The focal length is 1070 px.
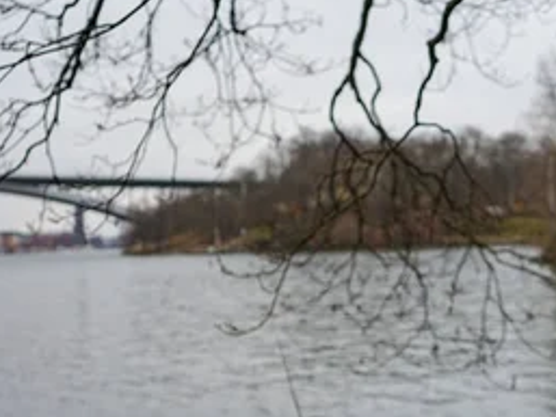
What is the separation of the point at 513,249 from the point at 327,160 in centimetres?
101

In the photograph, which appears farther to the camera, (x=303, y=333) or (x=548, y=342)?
(x=303, y=333)

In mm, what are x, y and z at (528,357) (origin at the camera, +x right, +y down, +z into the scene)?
(4120, 2461, 17241)

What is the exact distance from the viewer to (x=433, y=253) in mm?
5488

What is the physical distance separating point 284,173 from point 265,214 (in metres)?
0.34

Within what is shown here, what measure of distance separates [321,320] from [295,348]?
5251mm

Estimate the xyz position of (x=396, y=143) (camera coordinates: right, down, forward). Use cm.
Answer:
(54, -30, 486)

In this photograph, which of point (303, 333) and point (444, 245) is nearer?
point (444, 245)

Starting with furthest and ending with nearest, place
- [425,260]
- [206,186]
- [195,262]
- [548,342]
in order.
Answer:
[195,262]
[548,342]
[425,260]
[206,186]

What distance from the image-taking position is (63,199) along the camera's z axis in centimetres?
392

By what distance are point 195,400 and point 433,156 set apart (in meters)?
10.6

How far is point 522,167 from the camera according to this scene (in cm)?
867

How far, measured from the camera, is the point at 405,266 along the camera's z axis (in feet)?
17.4

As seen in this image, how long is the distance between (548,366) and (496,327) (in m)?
5.23

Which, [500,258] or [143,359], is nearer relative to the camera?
[500,258]

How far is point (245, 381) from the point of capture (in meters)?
16.7

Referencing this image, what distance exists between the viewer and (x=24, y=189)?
404 centimetres

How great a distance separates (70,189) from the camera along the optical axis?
395cm

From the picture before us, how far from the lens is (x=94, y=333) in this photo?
26.4m

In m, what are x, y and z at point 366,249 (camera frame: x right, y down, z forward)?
(0.44, 0.21, 5.32)

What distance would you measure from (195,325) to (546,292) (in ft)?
34.3

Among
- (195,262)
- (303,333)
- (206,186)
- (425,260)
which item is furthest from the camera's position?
(195,262)

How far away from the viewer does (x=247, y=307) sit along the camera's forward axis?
30057mm
